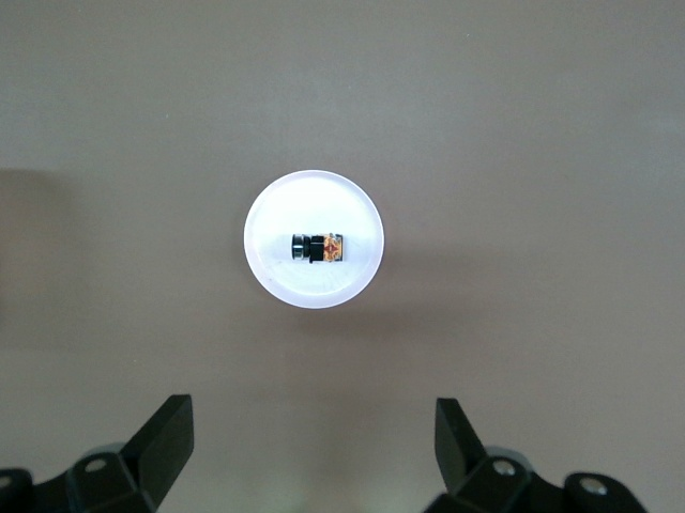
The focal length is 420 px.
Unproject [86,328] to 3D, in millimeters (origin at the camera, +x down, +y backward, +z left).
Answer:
(102, -593, 374)

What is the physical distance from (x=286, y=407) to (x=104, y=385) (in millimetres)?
272

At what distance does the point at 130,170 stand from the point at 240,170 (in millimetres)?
148

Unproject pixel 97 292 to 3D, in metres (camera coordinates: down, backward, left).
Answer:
(0.048, -0.582, 0.350)

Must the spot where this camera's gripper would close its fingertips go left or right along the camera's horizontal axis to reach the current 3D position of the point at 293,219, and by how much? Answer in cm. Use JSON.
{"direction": "left", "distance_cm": 5.8}

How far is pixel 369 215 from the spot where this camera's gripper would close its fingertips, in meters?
0.403

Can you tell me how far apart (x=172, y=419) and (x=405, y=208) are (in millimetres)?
459

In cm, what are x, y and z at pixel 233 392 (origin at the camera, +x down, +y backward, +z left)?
(19.8, -60.6, 16.3)

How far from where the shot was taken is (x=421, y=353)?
589 mm

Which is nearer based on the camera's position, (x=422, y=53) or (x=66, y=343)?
(x=422, y=53)

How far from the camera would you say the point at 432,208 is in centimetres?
55.3

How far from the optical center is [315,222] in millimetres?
556

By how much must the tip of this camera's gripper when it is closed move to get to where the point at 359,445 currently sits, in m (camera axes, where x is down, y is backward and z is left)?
(0.220, -0.454, -0.032)

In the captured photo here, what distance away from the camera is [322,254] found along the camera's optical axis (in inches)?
21.02

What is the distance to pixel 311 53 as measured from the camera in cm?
51.9

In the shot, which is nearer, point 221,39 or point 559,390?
point 221,39

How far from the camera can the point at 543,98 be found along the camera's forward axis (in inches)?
20.65

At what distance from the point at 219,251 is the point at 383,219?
22.8 cm

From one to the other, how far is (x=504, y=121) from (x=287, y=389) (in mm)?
474

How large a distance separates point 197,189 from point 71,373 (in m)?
0.338

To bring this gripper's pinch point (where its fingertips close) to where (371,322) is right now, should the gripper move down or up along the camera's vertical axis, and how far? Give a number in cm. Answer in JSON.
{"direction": "down", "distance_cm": 3.0}

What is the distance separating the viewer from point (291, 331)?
588mm

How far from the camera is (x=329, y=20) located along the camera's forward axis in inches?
20.13

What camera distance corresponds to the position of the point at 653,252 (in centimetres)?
55.8

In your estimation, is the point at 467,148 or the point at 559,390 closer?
the point at 467,148
